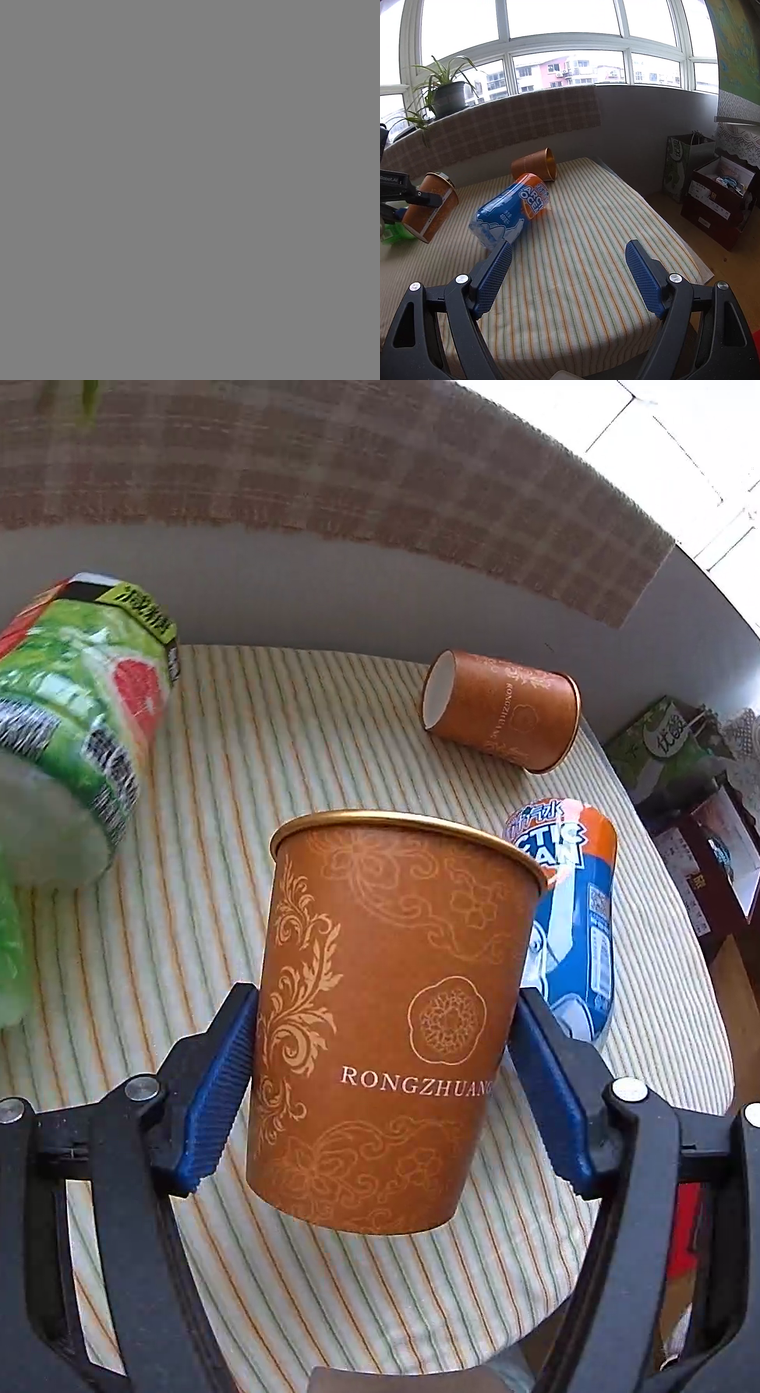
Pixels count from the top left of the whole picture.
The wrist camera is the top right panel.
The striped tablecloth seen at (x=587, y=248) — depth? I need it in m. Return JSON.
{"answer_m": 0.22}
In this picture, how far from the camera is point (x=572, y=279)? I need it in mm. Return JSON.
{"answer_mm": 184}
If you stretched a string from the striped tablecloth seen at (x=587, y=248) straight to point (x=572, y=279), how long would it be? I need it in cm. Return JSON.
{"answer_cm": 5}
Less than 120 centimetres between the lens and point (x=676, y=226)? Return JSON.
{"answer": true}
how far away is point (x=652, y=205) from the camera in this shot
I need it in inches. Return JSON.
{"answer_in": 25}
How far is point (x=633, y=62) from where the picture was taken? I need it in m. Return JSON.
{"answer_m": 1.09}
